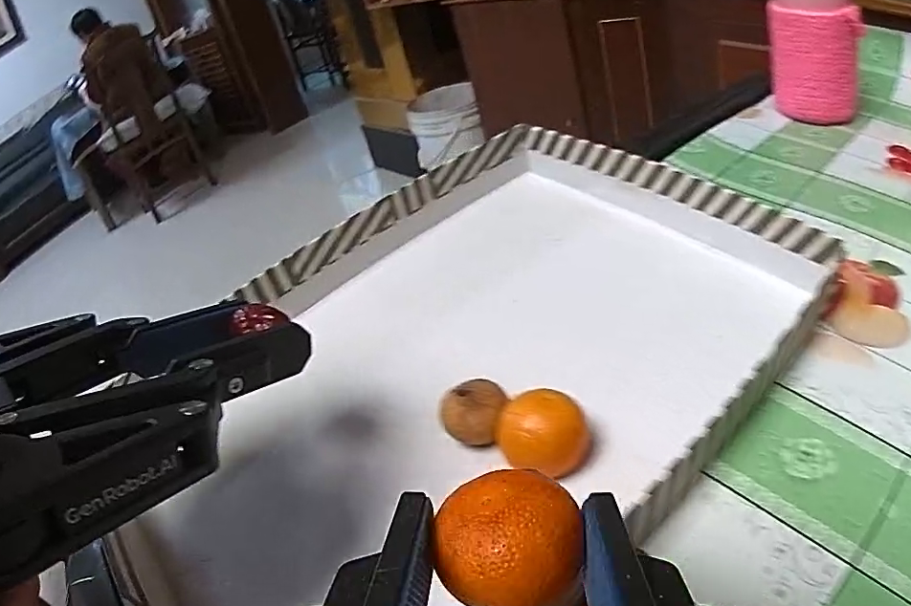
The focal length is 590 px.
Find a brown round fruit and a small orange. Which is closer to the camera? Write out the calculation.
Brown round fruit: at (472, 406), depth ≈ 23.0 cm
Small orange: at (509, 530), depth ≈ 10.6 cm
Comparison: 10.6 < 23.0
Answer: small orange
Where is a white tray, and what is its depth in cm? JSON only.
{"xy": [594, 272], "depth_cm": 31.0}
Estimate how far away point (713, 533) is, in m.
0.20
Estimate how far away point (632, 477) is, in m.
0.22
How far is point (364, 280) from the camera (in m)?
0.34
